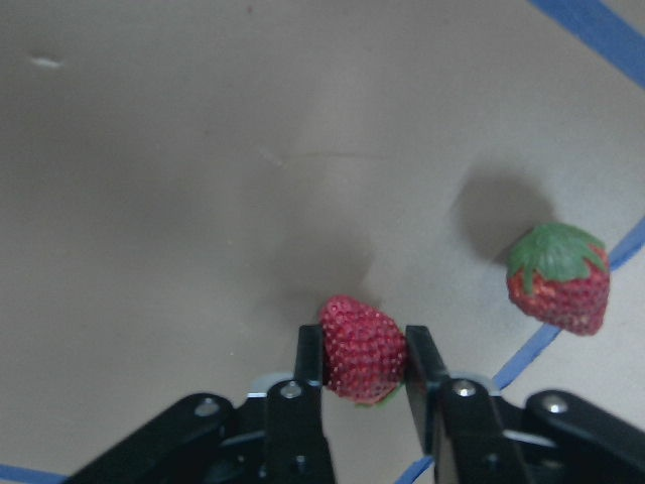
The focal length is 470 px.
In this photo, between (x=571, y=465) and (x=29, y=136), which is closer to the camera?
(x=571, y=465)

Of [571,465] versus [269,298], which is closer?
[571,465]

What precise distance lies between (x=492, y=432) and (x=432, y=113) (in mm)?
86

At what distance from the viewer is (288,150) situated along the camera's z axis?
0.443 ft

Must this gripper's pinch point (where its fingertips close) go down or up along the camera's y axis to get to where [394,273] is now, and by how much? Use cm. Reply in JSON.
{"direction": "up", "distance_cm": 2.7}

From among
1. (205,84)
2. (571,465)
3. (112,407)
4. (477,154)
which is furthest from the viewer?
(112,407)

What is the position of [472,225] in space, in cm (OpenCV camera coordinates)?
(4.7, -0.5, 15.8)

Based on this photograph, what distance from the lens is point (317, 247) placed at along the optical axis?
0.153 meters

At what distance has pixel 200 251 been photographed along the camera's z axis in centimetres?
14.8

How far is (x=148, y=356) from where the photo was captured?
0.549 ft

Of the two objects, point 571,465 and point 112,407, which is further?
point 112,407

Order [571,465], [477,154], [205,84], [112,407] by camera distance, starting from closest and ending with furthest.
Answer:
1. [571,465]
2. [205,84]
3. [477,154]
4. [112,407]

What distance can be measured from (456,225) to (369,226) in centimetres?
3.0

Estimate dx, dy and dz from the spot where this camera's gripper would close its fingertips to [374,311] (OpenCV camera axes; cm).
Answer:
(0.3, -1.5, 0.1)

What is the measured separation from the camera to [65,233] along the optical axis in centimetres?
13.9

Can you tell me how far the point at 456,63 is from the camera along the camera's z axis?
0.129 metres

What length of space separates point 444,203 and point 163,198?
0.087 metres

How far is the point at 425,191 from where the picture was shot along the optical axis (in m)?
0.148

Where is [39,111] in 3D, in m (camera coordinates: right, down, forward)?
(-0.075, -0.033, 0.121)

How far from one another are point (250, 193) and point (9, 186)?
0.215ft

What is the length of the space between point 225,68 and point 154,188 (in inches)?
1.58

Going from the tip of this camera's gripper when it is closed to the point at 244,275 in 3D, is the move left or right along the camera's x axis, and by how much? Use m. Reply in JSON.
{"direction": "left", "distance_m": 0.040}

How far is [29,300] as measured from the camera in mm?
149

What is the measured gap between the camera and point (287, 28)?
11.9cm

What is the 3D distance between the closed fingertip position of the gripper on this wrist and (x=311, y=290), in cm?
2.8

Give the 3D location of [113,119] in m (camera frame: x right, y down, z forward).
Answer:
(-0.057, -0.032, 0.124)

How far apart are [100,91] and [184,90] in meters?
0.021
